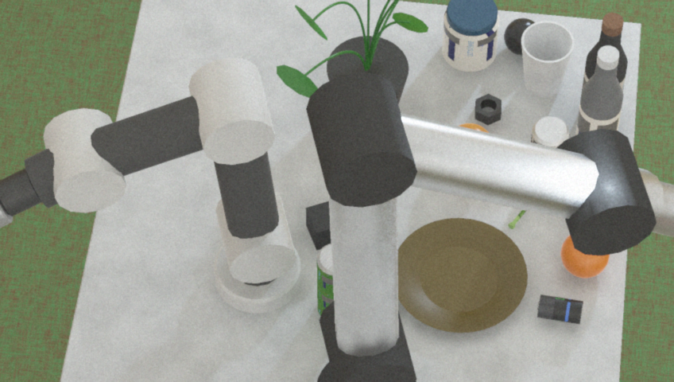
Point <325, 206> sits 341 cm from the camera.
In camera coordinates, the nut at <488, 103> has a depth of 356 cm.
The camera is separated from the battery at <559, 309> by 333 cm.
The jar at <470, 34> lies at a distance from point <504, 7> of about 122 cm.
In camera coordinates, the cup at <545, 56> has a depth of 358 cm.
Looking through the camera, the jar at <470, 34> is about 353 cm away.
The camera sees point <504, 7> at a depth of 473 cm.
